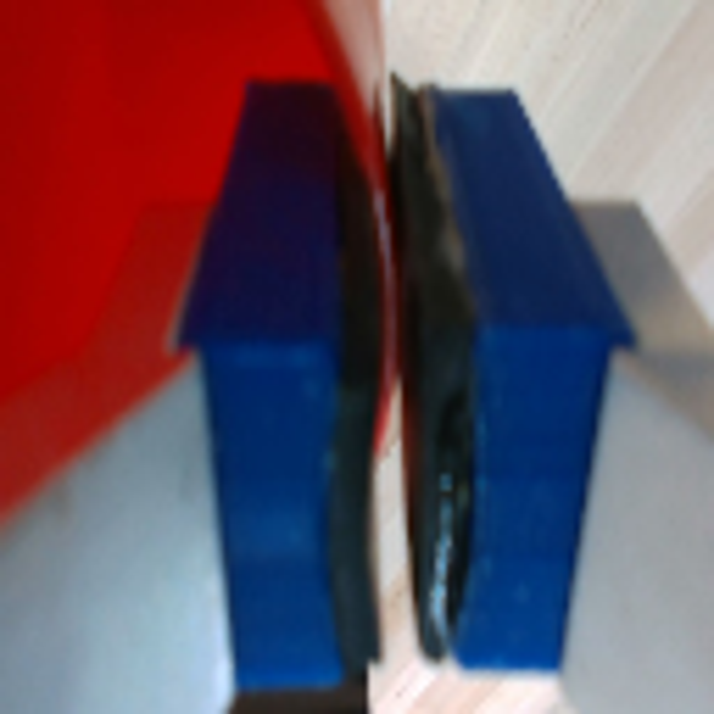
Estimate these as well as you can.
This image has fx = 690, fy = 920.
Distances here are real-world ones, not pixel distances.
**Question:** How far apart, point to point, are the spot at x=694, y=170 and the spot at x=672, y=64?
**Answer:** I get 5.3 centimetres.

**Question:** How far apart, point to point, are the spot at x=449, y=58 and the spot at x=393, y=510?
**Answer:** I get 25.8 centimetres.

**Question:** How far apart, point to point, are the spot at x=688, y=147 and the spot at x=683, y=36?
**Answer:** I get 5.0 centimetres.

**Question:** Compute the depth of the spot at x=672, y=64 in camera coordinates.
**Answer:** The camera is 36.5 centimetres from the spot at x=672, y=64.

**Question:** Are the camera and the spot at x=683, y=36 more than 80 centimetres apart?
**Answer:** Nope.

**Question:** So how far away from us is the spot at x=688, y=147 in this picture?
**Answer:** Its depth is about 38.7 centimetres.

